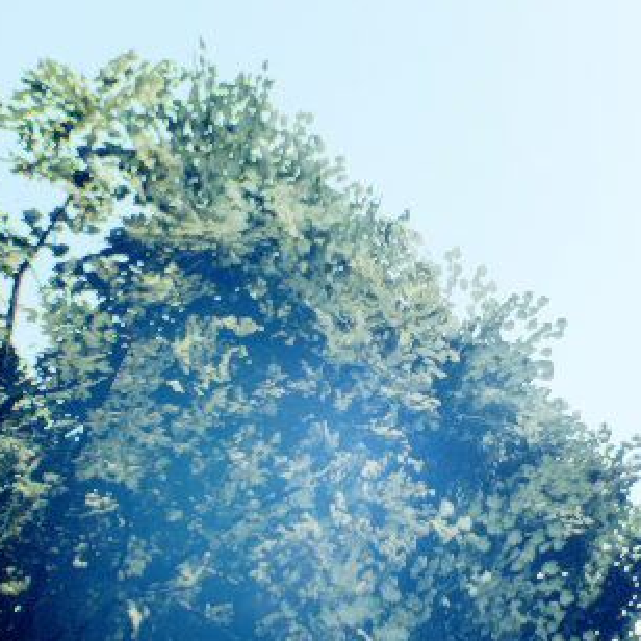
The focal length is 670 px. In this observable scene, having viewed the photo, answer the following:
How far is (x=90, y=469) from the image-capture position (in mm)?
9403

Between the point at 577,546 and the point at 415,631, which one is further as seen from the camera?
the point at 577,546

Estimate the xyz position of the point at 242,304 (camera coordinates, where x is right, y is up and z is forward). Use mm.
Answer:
(-2467, 345, 24612)

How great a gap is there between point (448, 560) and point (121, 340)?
1082 centimetres

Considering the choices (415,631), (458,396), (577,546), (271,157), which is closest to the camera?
(415,631)

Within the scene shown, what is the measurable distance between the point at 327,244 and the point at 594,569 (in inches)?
1060

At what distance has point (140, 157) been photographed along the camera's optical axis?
43.3ft

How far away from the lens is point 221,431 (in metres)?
19.4

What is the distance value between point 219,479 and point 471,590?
1159 cm

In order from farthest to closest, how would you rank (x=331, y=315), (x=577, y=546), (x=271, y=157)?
(x=577, y=546) > (x=271, y=157) > (x=331, y=315)

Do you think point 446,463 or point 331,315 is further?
point 446,463

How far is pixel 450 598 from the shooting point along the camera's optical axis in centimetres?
1825

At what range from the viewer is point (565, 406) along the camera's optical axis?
113ft

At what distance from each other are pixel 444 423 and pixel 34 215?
15406 mm

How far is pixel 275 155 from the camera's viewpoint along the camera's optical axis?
91.2ft

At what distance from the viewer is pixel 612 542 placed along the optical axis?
34813 mm

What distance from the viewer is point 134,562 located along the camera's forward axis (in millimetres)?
11939

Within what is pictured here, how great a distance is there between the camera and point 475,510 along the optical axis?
19881mm

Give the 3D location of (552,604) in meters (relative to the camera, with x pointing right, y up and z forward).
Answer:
(6.64, -8.18, 17.35)

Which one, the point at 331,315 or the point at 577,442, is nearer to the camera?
the point at 331,315

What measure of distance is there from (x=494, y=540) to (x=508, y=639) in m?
8.77

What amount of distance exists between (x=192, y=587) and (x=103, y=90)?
8.27 m

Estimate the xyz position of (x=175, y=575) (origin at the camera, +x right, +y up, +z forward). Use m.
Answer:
(-2.75, -5.10, 13.36)
